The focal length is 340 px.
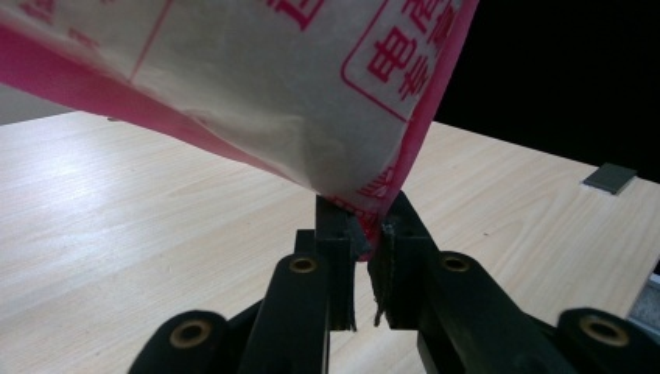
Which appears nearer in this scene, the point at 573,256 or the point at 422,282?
the point at 422,282

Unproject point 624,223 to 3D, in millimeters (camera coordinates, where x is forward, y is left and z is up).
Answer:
(206, -181, -22)

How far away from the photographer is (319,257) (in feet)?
0.243

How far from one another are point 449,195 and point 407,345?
0.411 ft

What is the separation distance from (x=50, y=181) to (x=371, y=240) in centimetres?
30.5

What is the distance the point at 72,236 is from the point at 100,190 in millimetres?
57

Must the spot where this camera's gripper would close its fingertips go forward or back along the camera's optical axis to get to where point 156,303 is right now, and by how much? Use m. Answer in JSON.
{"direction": "forward", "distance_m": 0.052}

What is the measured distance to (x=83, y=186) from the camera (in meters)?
0.267

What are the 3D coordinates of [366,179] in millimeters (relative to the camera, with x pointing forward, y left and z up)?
(83, -9, 2)

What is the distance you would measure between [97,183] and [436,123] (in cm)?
32.1

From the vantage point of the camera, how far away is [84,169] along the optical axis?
295 mm

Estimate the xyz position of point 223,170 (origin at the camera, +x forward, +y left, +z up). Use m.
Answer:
(0.285, 0.090, 0.014)

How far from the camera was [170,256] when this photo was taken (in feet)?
0.637

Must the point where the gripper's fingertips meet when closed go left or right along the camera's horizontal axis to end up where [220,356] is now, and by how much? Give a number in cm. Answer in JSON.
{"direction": "left", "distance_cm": 2.7}

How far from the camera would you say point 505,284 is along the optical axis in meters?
0.168

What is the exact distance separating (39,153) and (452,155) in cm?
39.1

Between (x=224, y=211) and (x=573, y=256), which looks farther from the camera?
(x=224, y=211)

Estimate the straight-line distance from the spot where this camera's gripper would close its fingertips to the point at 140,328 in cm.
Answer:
11.9

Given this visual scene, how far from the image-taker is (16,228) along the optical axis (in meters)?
0.222

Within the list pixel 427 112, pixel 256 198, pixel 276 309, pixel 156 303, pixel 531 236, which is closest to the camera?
pixel 276 309

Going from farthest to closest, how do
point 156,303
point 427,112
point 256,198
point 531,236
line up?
point 256,198 → point 531,236 → point 156,303 → point 427,112

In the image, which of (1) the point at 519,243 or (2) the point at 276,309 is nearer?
(2) the point at 276,309

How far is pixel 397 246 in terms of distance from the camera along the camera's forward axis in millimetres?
77

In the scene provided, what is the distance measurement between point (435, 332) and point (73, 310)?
175 mm

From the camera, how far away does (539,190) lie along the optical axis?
0.786ft

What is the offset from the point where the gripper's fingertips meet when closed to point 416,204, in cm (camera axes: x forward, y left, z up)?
(11.7, -4.9, -0.5)

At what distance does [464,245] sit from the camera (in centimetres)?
19.3
